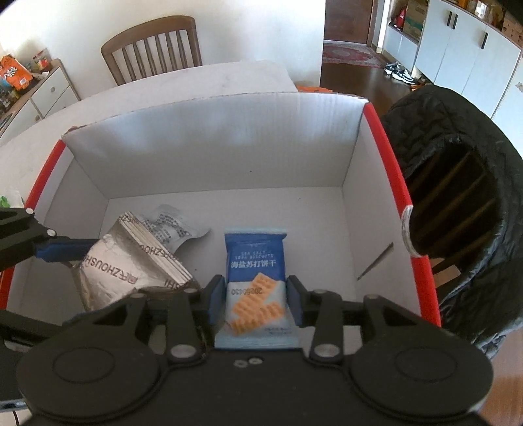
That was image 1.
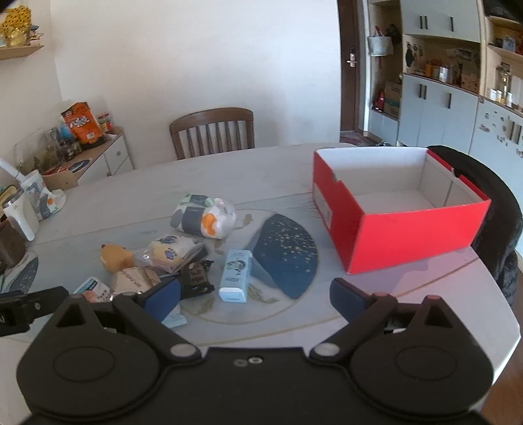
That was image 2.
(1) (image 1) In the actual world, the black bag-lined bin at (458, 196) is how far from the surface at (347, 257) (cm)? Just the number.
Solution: 38.4
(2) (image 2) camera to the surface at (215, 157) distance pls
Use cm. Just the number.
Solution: 70.5
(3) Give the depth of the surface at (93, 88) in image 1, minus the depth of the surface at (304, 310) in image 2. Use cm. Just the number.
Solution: 62.2
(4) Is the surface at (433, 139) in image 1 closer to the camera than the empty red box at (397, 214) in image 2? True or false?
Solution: False.
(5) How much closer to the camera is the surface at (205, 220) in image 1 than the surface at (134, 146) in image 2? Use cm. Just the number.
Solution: 100.6
